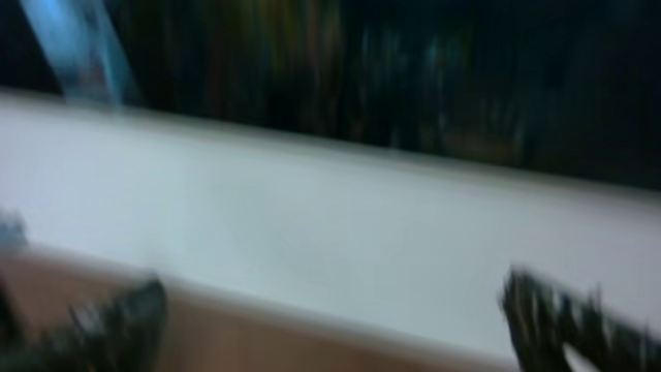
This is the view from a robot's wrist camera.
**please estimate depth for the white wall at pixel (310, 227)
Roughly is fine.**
Maybe 26 inches.

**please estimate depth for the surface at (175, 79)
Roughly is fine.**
Maybe 25 inches.

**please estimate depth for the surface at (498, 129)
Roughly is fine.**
Maybe 22 inches.

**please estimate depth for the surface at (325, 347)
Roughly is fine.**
Maybe 26 inches.

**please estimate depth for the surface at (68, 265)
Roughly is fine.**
Maybe 32 inches.

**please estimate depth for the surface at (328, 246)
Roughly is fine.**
Maybe 26 inches.

